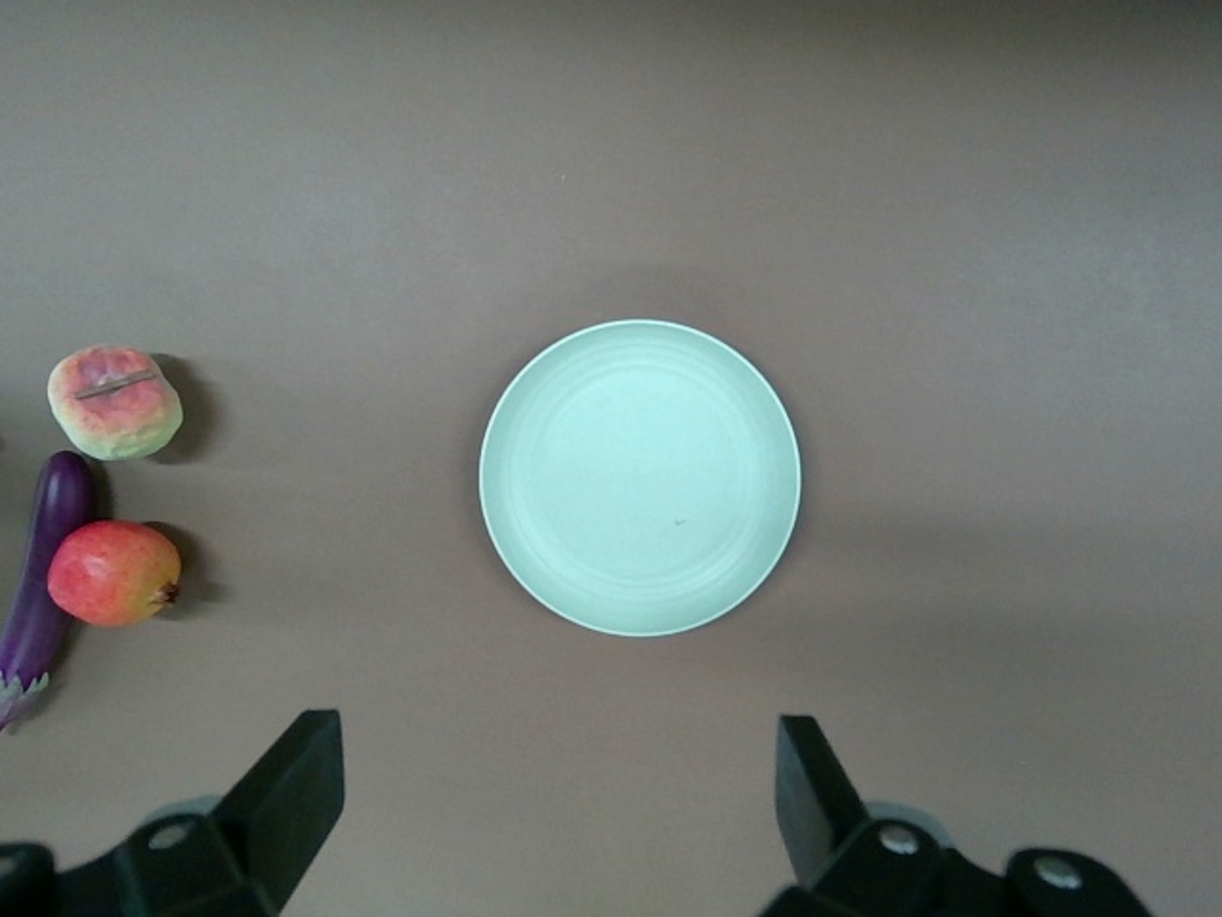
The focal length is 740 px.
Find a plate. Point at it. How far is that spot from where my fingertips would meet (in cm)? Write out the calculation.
Where the fingertips would meet: pixel (567, 730), depth ≈ 16.4 cm
Plate: pixel (642, 469), depth ≈ 54.3 cm
Forward = object depth − fingertip depth = 54.3 − 16.4 = 37.9 cm
Right of the fingertips ≈ 3.0 cm
Down from the fingertips ≈ -5.4 cm
Distance = √(forward² + right² + down²) = √(37.9² + 3.0² + (-5.4)²) = 38.4 cm
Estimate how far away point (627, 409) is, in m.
0.537
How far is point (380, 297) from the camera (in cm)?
54.0
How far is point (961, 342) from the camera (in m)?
0.523
